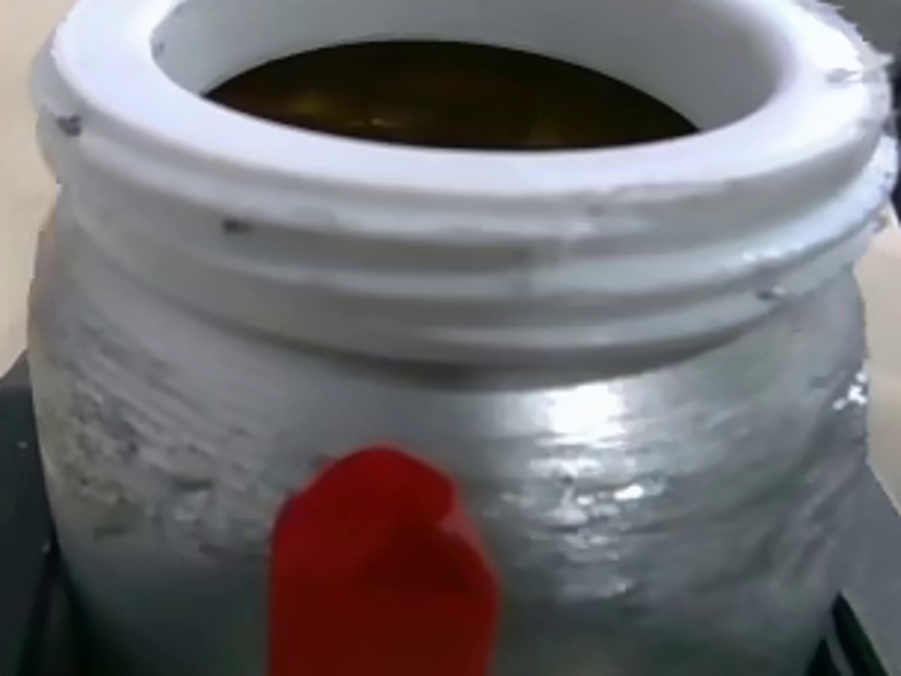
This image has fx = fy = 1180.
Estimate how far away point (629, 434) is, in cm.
5.4
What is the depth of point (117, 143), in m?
0.054
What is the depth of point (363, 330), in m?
0.052
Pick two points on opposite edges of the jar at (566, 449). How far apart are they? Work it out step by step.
Physical span ≈ 4.4 cm
Endpoints: (42, 449), (863, 449)
Span in the image = 863 - 42 = 821 px
